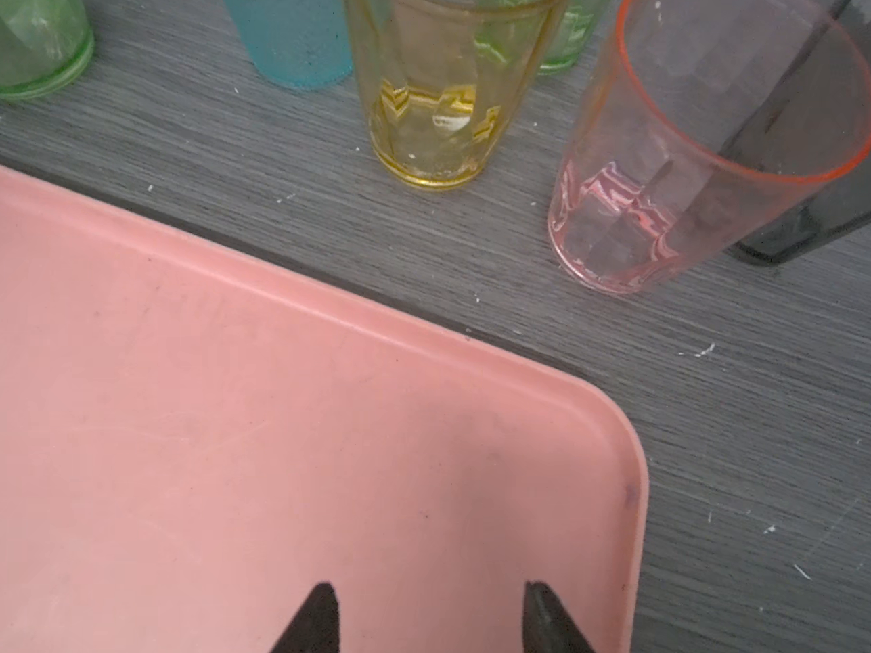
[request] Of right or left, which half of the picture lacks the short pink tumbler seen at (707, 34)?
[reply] left
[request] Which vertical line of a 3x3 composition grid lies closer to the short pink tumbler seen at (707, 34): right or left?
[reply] right
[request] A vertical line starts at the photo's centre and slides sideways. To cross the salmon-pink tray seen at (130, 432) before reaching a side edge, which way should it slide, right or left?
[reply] left
